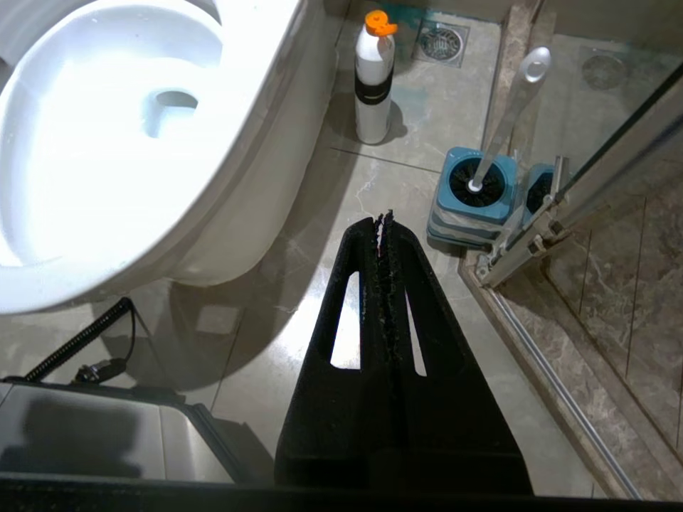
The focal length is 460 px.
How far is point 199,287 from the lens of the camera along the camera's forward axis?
2.628 feet

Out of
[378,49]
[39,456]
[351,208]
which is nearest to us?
[39,456]

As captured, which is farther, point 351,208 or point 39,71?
point 351,208

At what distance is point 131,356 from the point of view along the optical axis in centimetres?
77.5

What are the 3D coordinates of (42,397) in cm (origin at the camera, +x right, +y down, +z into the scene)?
(-35.2, 16.6, 51.8)

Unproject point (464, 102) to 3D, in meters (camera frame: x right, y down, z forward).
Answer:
(0.232, -0.295, 0.874)

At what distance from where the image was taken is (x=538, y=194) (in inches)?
21.24

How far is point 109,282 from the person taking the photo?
1.298 feet

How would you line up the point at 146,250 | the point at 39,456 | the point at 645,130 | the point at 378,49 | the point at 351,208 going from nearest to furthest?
1. the point at 645,130
2. the point at 146,250
3. the point at 39,456
4. the point at 378,49
5. the point at 351,208

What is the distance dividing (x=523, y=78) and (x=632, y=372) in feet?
1.765

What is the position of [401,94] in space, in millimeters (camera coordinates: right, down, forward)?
(113, -312, 882)

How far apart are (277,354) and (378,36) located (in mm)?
511

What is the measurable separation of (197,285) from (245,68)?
44.7 centimetres

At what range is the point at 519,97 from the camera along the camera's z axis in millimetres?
431

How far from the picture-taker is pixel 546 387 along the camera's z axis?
68.5 centimetres

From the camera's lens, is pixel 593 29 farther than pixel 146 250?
Yes

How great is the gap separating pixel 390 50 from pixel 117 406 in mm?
588

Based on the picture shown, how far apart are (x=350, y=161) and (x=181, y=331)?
42.9cm

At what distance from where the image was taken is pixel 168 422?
1.644 feet

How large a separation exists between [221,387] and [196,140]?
0.468 metres

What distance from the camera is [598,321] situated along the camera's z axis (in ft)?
2.387

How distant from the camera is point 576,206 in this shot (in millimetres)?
416

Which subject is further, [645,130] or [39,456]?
[39,456]
